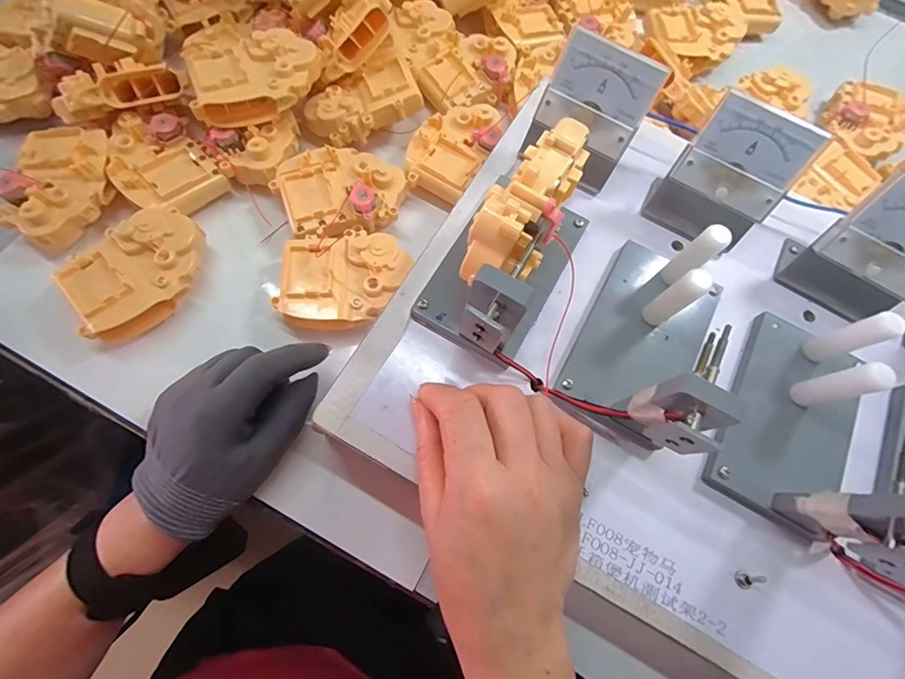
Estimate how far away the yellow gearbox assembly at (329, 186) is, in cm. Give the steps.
Edge pixels: (270, 186), (404, 174)
True size: about 10.9 cm
Size in pixels = sqrt((404 - 270)^2 + (186 - 174)^2) = 135 px
Focal length: about 430 px
Depth = focal length * true size / size in pixels = 430 * 10.9 / 135 = 34.7 cm
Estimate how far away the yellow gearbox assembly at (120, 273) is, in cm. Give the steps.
Edge pixels: (79, 331), (205, 237)
True size: about 11.5 cm
Size in pixels = sqrt((205 - 79)^2 + (331 - 237)^2) = 157 px
Depth = focal length * true size / size in pixels = 430 * 11.5 / 157 = 31.5 cm
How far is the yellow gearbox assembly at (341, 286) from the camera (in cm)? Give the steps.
Edge pixels: (280, 270), (410, 269)
True size: about 9.7 cm
Size in pixels = sqrt((410 - 280)^2 + (270 - 269)^2) = 130 px
Depth = focal length * true size / size in pixels = 430 * 9.7 / 130 = 32.1 cm
